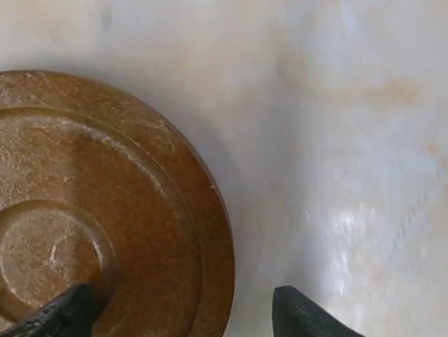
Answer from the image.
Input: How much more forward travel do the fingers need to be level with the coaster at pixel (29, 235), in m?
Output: 0.011 m
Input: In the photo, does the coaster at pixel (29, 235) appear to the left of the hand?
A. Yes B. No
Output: A
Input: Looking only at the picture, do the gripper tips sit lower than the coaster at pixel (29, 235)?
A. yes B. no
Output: A
